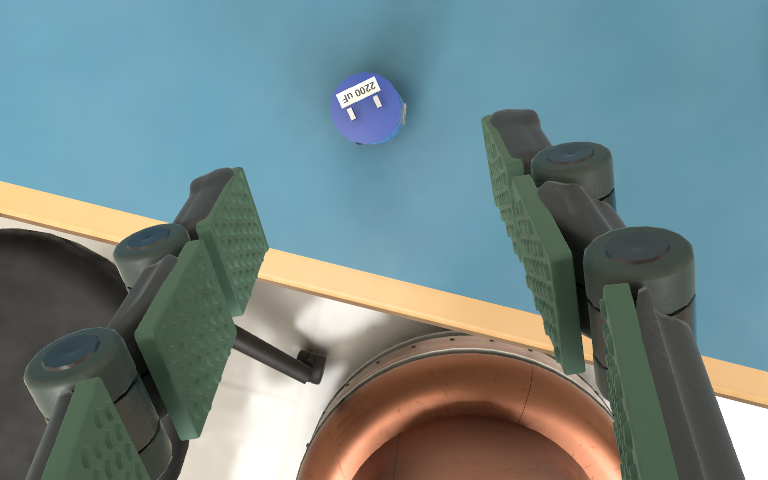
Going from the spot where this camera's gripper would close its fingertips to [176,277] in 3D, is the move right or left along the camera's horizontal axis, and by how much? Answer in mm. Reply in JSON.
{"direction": "left", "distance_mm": 35}

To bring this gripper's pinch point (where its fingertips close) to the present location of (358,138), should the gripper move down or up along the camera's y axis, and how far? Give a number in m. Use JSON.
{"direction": "up", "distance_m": 0.031}

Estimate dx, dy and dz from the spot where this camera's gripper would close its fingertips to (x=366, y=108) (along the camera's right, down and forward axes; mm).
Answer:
(-3, -42, 88)

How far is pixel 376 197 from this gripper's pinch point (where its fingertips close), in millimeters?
135

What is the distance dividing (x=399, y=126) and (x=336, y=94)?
0.109ft

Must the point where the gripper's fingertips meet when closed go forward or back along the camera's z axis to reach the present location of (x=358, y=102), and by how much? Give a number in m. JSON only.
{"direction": "forward", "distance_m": 0.088}

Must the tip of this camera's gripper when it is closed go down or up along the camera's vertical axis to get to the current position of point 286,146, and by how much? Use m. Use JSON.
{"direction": "up", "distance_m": 0.034}

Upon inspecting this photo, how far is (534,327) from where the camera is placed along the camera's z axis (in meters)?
0.307

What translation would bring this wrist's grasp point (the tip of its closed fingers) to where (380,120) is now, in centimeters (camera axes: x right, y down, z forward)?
(0.2, -3.7, 8.9)

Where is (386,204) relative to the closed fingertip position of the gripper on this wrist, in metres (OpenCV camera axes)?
(0.004, -0.010, 0.134)

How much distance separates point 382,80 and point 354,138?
2.2 cm

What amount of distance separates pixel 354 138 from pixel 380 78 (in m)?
0.023

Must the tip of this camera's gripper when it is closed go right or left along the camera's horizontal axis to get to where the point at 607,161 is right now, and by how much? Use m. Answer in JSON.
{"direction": "right", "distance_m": 0.046}

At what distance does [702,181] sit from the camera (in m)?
0.294

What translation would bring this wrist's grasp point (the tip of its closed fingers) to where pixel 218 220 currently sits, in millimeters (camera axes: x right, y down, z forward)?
(-33, 1, -8)

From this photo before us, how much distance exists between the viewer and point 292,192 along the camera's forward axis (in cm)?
30.7

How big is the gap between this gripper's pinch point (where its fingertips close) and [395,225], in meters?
0.135

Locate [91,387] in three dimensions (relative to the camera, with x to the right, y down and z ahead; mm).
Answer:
(-44, 22, 110)

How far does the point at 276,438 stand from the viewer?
1.222 meters

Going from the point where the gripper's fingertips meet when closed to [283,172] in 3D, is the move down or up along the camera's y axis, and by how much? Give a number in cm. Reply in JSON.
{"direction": "up", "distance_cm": 2.3}
